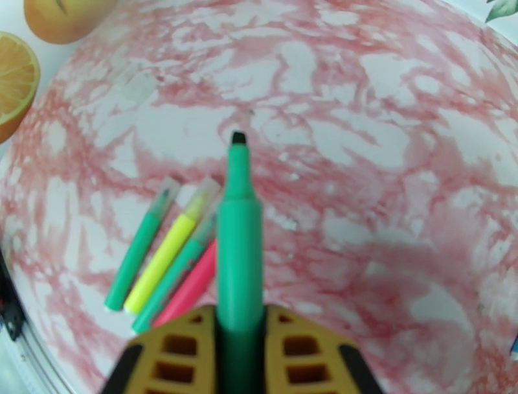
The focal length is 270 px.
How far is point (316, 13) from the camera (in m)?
0.271
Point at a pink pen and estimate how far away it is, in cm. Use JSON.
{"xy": [190, 291], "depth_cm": 18.1}
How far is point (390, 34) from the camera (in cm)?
23.3
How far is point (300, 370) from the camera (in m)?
0.056
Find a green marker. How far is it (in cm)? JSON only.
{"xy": [239, 308], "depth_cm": 7.4}
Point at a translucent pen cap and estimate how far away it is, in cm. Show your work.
Pixel: (207, 190)
Opposite edges: (190, 217), (214, 180)
Size in pixels = sqrt((214 - 190)^2 + (217 - 180)^2) = 44 px
Real size: about 3.6 cm
Depth = focal length * real size / size in pixels = 270 * 3.6 / 44 = 22.1 cm
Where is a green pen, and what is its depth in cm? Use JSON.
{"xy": [169, 188], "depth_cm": 22.3}
